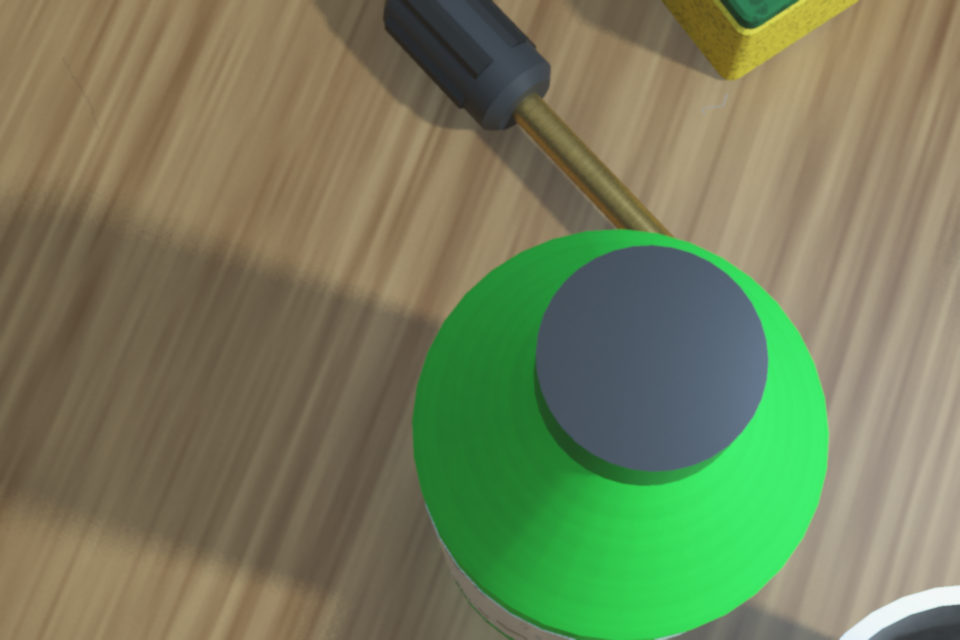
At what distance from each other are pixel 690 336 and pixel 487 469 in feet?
0.147

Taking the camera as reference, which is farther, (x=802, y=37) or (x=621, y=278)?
(x=802, y=37)

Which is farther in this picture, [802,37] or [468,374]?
[802,37]

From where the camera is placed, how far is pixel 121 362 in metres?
0.360

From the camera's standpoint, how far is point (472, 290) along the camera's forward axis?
0.242 m

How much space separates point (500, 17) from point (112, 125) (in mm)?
104

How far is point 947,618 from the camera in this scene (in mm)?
273

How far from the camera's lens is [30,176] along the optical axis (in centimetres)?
37.2

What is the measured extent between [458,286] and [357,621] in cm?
8.5

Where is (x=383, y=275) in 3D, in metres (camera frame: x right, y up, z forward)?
(-0.024, 0.011, 0.365)

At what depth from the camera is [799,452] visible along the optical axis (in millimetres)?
225

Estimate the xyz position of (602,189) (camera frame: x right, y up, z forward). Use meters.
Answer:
(0.030, 0.032, 0.352)

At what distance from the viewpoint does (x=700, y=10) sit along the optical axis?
14.23 inches

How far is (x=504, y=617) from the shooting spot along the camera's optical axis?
0.267 meters

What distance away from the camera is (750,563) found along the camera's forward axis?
224 mm

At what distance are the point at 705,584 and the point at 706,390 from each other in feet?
0.156

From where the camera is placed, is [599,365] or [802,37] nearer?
[599,365]
